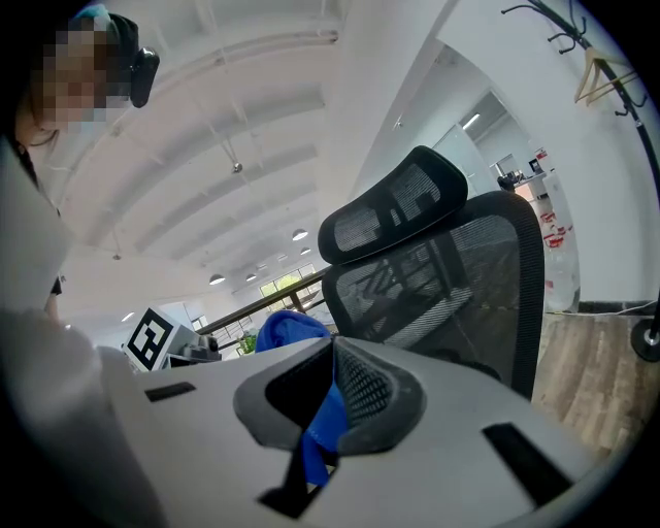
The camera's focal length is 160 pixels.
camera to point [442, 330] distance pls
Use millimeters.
That's 273 mm.
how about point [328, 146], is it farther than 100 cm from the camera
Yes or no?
Yes
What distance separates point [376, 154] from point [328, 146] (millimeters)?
Straight line: 1351 mm.
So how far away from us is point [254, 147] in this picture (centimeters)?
Around 233.9 cm.
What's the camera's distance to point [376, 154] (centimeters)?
About 197.6 cm from the camera.
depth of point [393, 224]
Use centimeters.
32.1 cm from the camera.
